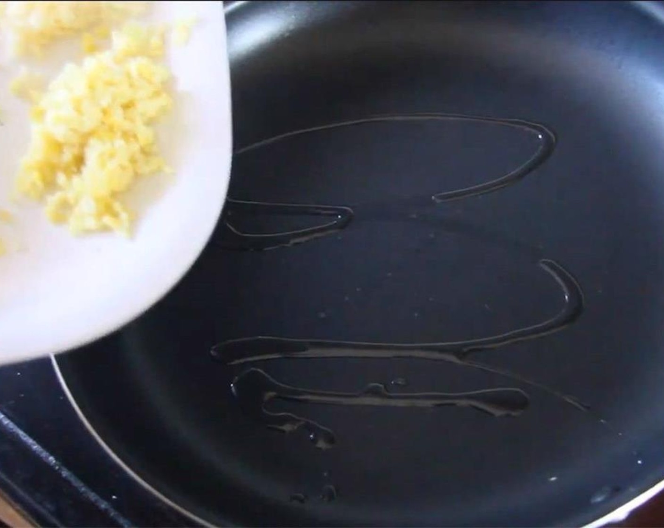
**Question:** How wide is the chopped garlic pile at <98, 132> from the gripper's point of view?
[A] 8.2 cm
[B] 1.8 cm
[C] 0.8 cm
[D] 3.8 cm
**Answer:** [D] 3.8 cm

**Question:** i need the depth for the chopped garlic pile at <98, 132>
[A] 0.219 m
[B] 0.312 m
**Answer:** [B] 0.312 m

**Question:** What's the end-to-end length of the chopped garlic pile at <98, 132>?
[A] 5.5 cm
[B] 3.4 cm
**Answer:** [A] 5.5 cm

